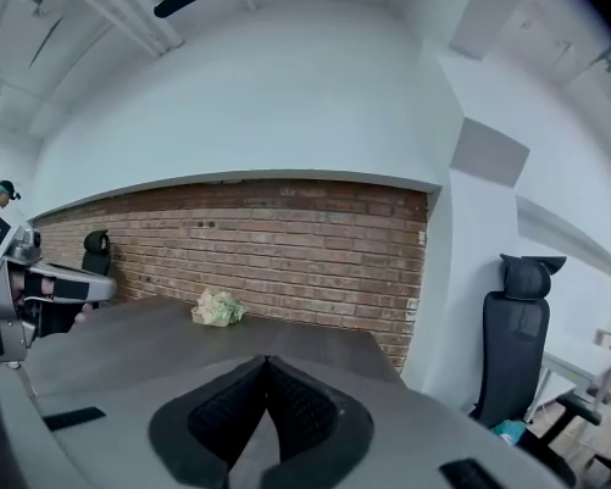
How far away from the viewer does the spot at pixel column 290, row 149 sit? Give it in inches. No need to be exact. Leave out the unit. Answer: 29
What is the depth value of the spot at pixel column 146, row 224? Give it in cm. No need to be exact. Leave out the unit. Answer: 89
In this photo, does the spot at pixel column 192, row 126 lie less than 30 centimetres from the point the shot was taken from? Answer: No
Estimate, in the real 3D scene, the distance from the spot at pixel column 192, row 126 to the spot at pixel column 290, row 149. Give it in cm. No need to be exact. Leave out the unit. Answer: 57
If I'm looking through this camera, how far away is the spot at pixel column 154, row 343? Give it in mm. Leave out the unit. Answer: 386
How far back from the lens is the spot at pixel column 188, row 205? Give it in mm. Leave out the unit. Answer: 882
